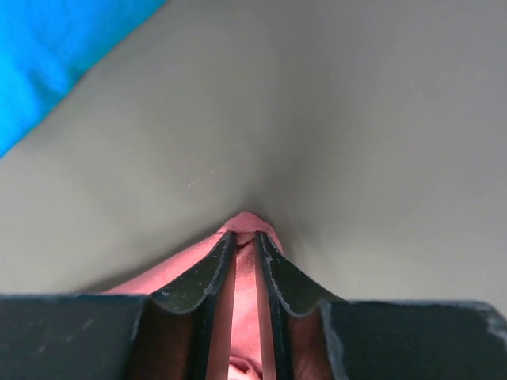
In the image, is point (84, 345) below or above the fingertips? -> below
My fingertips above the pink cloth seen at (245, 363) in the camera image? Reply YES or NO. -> YES
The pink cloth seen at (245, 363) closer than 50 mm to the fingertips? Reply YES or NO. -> NO
